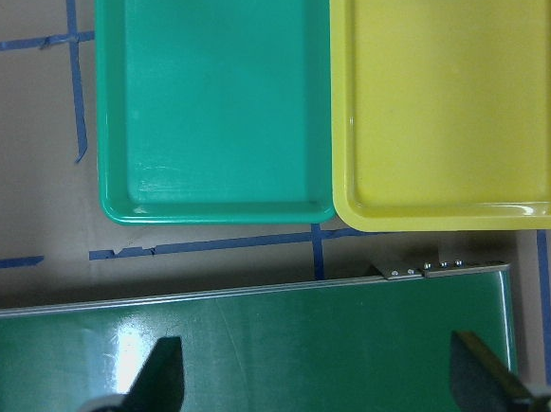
The yellow tray at x=456, y=52: still ahead of the fingertips after they advance 23 cm in the direction they face? Yes or no?

Yes

Which way is the yellow tray at x=456, y=52 from the fingertips, left or right, and how far? Round it. Reply in plain English.

17 cm to the right to line up with the yellow tray at x=456, y=52.

left/right + up/down from the gripper axis to the green tray at x=212, y=44
Round it. Reply in plain English.

About 9 cm to the left and 17 cm up.

To point directly at the yellow tray at x=456, y=52, which way does the arm need to shift in the wrist camera view, upward or downward? Reply in plain English.

That's a move up.

how far do I still have to push forward to be even with the green tray at x=212, y=44
Round it. Reply in plain English.

Something like 33 cm.

